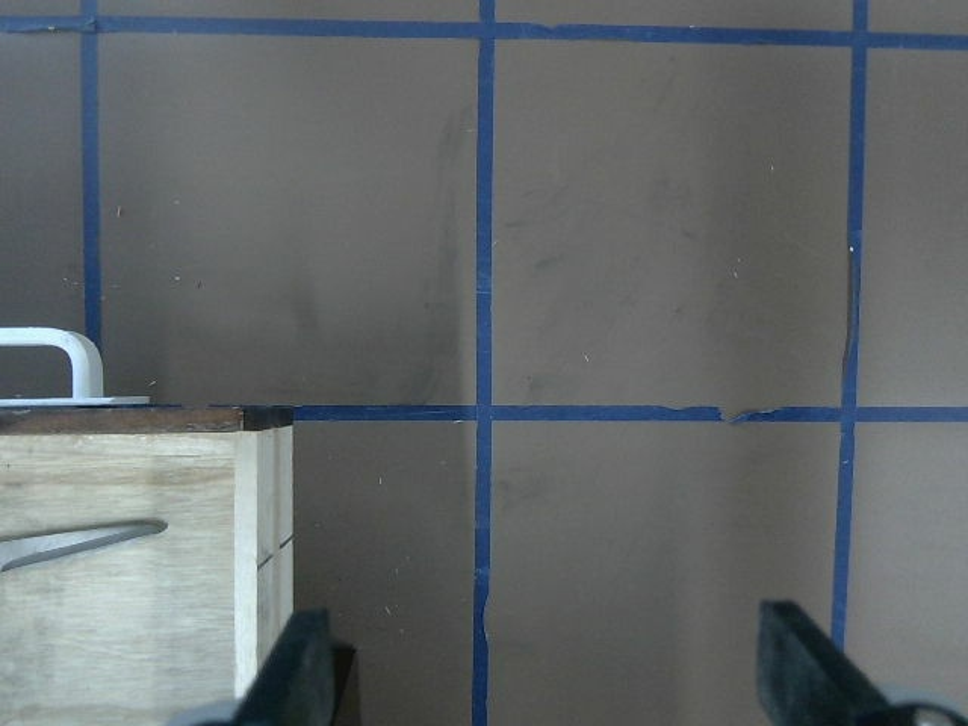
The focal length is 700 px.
> side-to-side offset of the scissors at (x=21, y=551) from fingertips
Round it.
9 inches to the left
> How far to go forward till I'm level with the scissors at (x=21, y=551)? Round it.
6 inches
